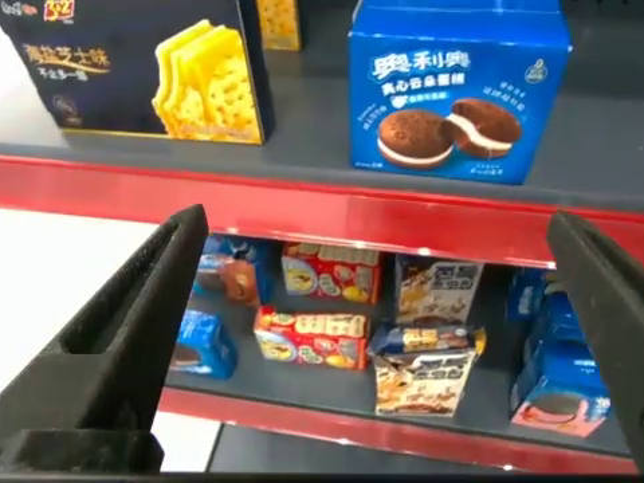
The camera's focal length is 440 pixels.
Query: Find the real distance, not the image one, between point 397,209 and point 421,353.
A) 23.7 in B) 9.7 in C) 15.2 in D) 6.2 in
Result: B) 9.7 in
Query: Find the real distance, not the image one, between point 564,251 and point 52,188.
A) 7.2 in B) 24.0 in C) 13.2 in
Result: C) 13.2 in
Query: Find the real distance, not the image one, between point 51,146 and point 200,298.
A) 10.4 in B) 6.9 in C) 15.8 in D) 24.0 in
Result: C) 15.8 in
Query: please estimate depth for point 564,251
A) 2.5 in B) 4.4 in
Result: B) 4.4 in
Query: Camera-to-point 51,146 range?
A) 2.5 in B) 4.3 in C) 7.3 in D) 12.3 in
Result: D) 12.3 in
